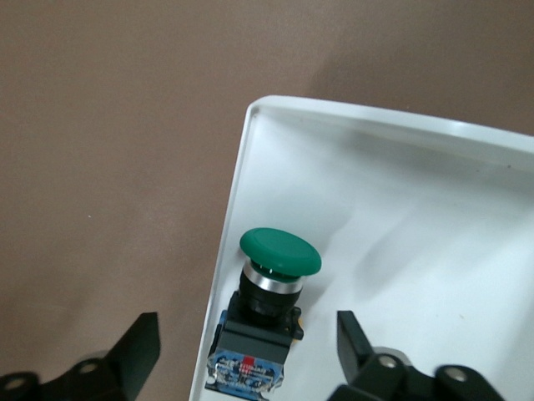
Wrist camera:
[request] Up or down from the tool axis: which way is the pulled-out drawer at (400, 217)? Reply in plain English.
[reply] To aim directly at the pulled-out drawer at (400, 217), the end effector must shift, in its own frame, up.
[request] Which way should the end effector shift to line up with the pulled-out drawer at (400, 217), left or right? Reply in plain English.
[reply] The side of the gripper that the pulled-out drawer at (400, 217) is on is the right.
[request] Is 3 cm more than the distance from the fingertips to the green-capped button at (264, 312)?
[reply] Yep.
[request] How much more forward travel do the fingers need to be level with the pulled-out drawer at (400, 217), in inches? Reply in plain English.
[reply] The pulled-out drawer at (400, 217) lies ahead of the gripper tips, along the gripper axis, by 1.3 in.
